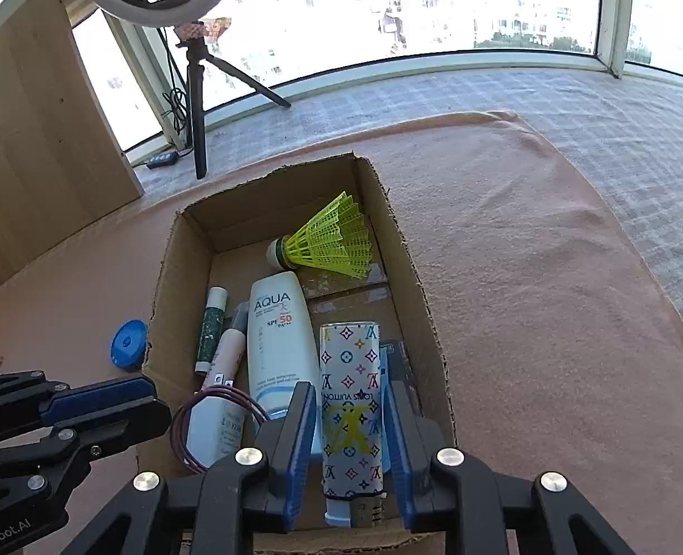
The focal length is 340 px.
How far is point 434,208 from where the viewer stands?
301 millimetres

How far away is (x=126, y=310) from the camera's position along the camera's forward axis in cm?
31.0

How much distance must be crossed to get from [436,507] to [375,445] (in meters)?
0.049

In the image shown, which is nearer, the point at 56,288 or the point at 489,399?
the point at 489,399

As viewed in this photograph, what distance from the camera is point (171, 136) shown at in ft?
1.607

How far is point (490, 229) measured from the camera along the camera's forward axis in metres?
0.274

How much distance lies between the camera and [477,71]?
492 mm

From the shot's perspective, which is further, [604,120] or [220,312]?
[604,120]

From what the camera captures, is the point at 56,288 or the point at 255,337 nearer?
the point at 255,337

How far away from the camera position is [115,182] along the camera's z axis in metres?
0.423

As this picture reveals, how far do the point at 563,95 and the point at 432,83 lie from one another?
22.6cm

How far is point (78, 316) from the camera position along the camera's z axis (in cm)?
32.8

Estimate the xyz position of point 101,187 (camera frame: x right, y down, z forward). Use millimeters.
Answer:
(-369, -147, 421)

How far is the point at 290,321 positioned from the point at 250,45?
501 mm

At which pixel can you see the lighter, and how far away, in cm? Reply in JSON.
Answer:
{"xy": [351, 407], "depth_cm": 11.5}

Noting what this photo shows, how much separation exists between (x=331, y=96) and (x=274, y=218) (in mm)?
314

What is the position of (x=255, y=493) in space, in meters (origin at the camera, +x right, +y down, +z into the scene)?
(-0.021, 0.051, 0.067)

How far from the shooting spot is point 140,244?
37.0 cm
